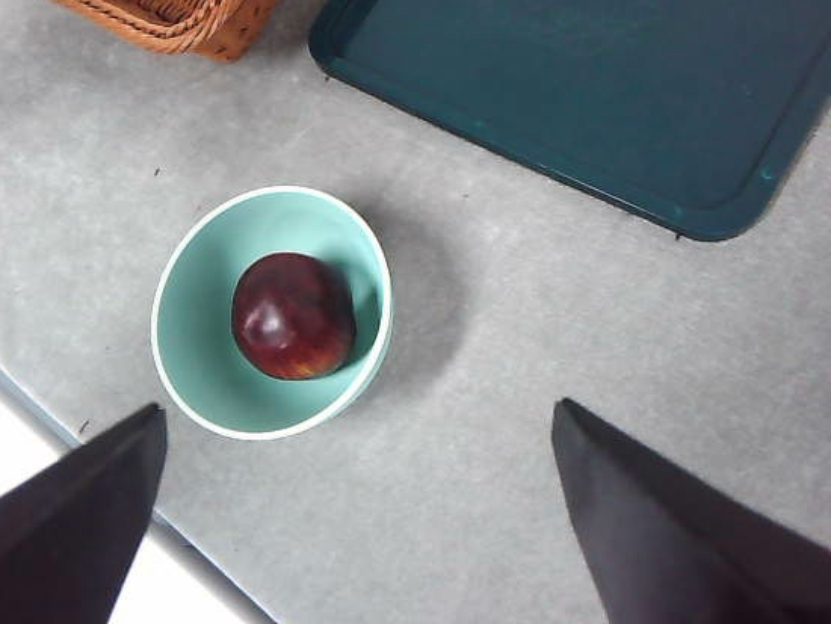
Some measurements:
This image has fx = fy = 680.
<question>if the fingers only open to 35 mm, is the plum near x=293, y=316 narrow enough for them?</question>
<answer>no</answer>
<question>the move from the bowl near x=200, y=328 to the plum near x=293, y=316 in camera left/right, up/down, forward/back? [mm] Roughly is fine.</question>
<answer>right: 51 mm / up: 9 mm / back: 38 mm</answer>
